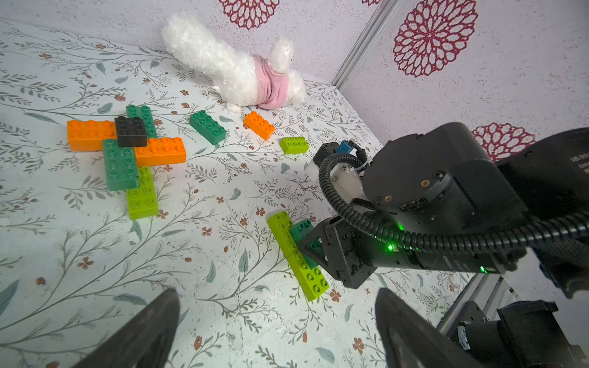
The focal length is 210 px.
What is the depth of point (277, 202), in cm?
37.6
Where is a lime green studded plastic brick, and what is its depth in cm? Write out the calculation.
Position in the image: (293, 144)
Edges: (280, 145), (309, 145)
Apparent size = 309 - 280 = 29 px
Actual size: about 6.8 cm
Depth = focal length * actual size / apparent size = 210 * 6.8 / 29 = 49.2 cm
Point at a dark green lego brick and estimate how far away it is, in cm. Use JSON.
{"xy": [207, 127], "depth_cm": 38.0}
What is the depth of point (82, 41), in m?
0.40
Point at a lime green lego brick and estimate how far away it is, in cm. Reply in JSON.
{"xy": [311, 280], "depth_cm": 29.3}
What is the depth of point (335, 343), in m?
0.28
